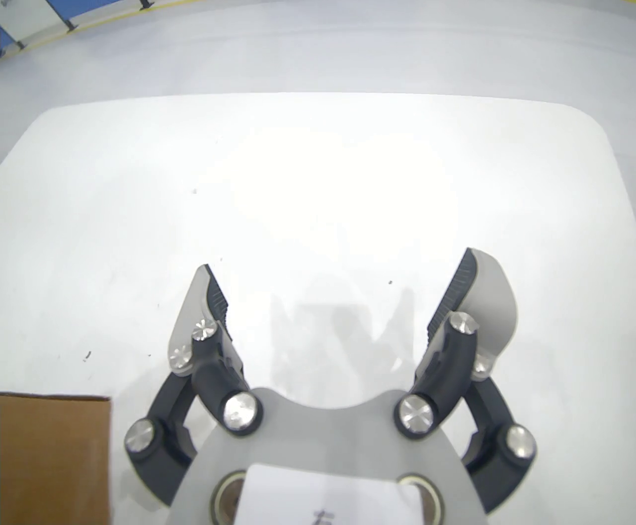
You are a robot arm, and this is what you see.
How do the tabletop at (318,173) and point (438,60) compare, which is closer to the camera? tabletop at (318,173)
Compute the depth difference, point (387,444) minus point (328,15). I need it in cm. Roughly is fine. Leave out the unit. -164
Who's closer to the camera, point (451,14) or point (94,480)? point (94,480)
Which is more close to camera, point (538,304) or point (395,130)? point (538,304)
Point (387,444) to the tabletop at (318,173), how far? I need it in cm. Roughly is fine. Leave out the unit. 26
